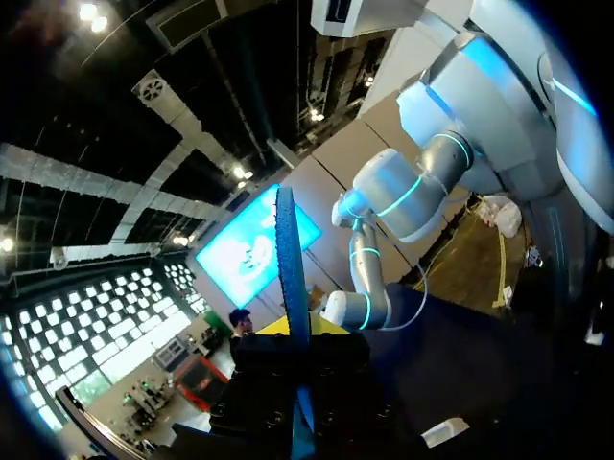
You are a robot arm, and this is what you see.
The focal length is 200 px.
In three-dimensional space, how far apart are point x=194, y=245 and point x=274, y=144?
(1) 10.32 metres
(2) 2.86 metres
(3) 5.44 metres
(3)
In three-dimensional space, how far apart are point x=197, y=200 and point x=193, y=243?
(1) 2.57 metres
(2) 10.98 metres
(3) 5.32 metres
(1)
In three-dimensional space, how far apart are point x=135, y=224 and point x=317, y=80?
(1) 3.85 metres
(2) 7.35 metres
(2)
Report the depth difference of point x=194, y=245 with respect to point x=162, y=287.
(1) 1.22 metres
(2) 2.37 metres
(1)
So how far away from us is point x=135, y=224 in this picture?
(1) 7.03 metres
(2) 4.55 metres
(3) 2.94 metres
(2)
